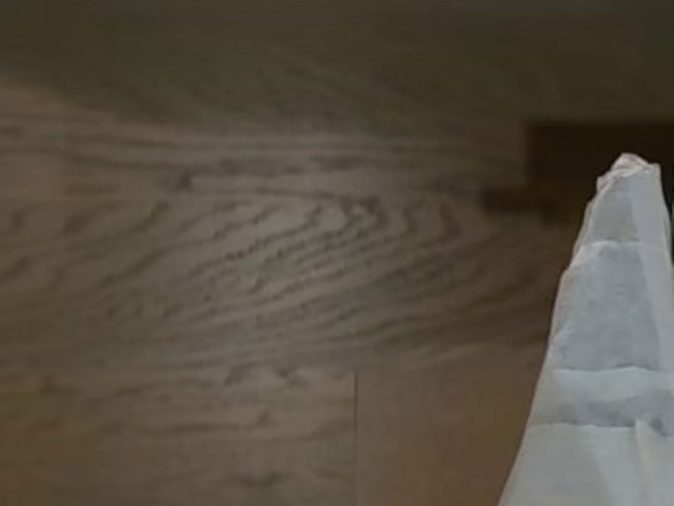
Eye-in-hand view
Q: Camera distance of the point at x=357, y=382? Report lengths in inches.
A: 32.7 in
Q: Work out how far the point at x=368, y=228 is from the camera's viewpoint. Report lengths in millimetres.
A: 833 mm
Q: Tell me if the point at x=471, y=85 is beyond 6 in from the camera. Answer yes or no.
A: yes
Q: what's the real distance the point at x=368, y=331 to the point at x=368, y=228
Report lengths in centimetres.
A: 7.9 cm
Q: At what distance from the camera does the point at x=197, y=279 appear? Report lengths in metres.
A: 0.865 m
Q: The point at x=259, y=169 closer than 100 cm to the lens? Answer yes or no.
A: yes
